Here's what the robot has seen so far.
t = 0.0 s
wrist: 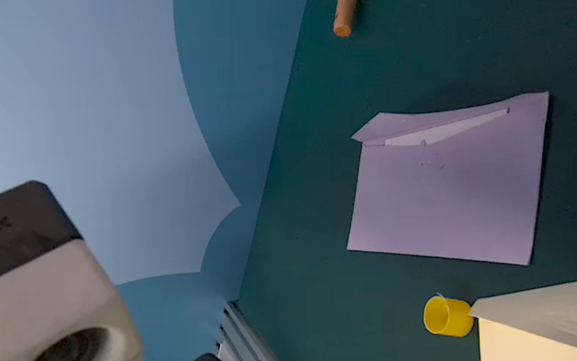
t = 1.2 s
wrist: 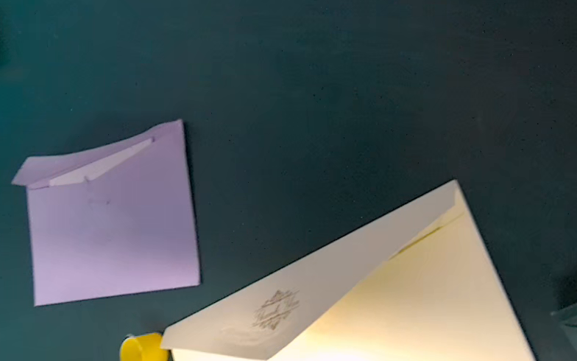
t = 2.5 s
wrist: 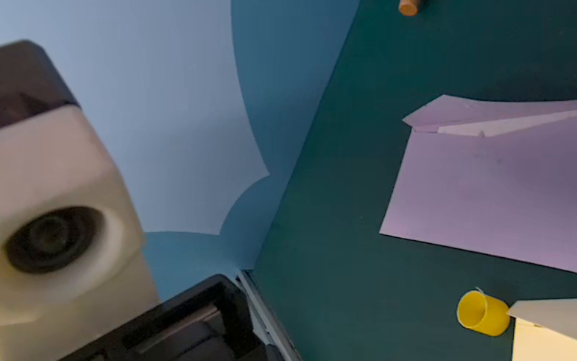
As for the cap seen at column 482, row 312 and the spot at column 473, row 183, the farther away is the spot at column 473, row 183.
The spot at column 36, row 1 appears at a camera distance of six hundred thirty-seven millimetres.
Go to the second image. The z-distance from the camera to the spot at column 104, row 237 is three hundred eighty-seven millimetres.
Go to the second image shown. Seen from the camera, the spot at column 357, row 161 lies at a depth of two hundred seventy-eight millimetres.
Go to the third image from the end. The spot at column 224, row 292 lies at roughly eight hundred one millimetres from the camera.
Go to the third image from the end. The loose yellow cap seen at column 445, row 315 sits three hundred seventy-three millimetres from the camera.
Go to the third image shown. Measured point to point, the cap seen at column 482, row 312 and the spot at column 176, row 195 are four hundred ninety-seven millimetres apart.
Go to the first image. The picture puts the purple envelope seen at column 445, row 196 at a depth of four hundred twenty-two millimetres.
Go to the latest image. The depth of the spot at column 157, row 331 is one hundred forty-five millimetres.
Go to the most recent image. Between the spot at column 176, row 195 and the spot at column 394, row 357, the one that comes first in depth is the spot at column 394, row 357.
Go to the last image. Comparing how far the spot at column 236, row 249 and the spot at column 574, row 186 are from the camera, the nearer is the spot at column 574, row 186.
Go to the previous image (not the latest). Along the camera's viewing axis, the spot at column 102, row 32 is four hundred six millimetres out.
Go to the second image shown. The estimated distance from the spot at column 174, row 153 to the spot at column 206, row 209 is forty-eight millimetres.
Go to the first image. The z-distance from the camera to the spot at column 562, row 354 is three hundred seven millimetres.
